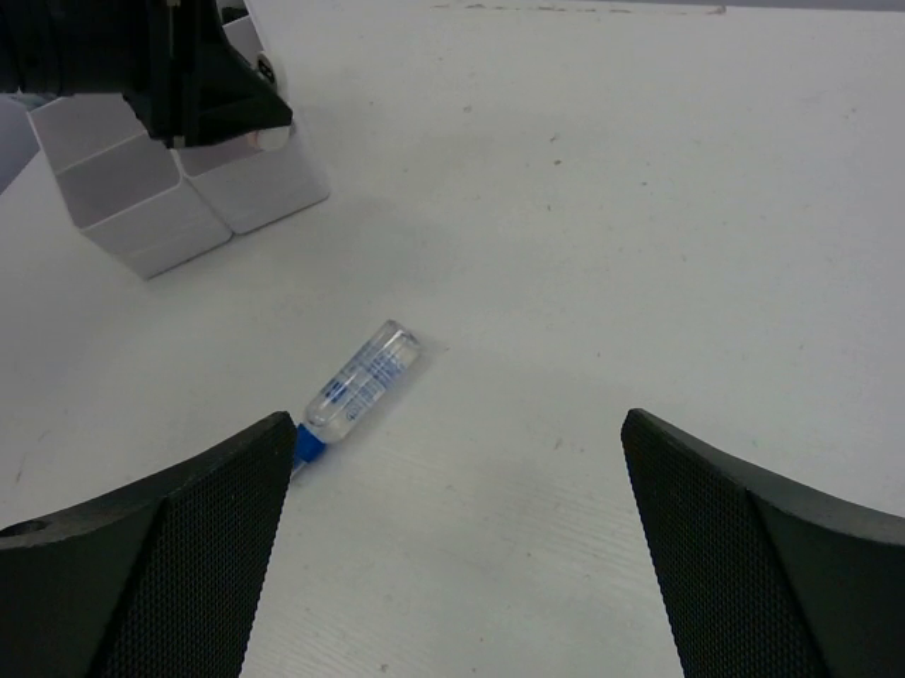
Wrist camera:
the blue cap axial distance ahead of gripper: 9.5 centimeters.
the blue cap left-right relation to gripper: Left.
